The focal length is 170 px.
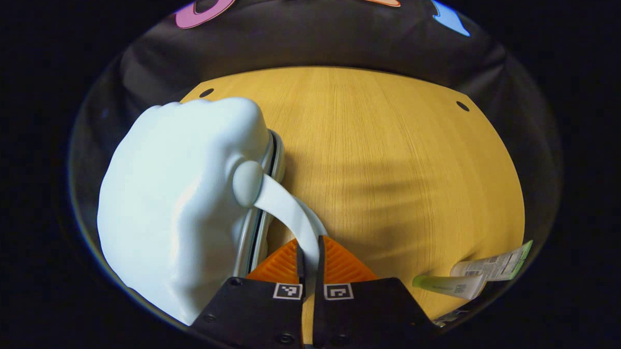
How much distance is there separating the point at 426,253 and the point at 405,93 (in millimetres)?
378

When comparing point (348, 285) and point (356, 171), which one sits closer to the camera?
point (348, 285)

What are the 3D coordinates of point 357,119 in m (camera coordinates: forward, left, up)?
(0.255, -0.078, 0.105)

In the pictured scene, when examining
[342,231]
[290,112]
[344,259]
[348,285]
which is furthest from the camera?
[290,112]

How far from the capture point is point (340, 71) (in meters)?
0.353

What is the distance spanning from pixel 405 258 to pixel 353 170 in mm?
147

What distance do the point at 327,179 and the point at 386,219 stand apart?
0.306ft

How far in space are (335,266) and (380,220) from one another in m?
0.109

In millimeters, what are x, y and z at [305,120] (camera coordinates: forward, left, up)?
(257, 9, 100)

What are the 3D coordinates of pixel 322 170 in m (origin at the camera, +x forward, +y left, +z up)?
(0.212, -0.016, 0.006)

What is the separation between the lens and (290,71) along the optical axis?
0.363m

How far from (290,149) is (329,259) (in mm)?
174

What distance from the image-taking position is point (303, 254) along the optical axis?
0.361ft

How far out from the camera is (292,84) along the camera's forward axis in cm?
32.1

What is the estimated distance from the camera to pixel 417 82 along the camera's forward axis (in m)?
0.338

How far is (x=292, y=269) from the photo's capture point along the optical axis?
0.089 meters

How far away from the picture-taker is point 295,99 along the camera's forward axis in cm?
28.8

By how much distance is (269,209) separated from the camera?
0.398 feet

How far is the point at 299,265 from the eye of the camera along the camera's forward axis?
0.094 meters

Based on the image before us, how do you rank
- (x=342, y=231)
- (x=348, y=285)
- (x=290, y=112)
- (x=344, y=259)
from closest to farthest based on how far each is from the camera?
1. (x=348, y=285)
2. (x=344, y=259)
3. (x=342, y=231)
4. (x=290, y=112)

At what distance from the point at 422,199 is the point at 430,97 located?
32.9cm

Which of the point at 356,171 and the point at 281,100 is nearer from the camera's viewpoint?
the point at 356,171

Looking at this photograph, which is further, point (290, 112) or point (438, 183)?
point (290, 112)
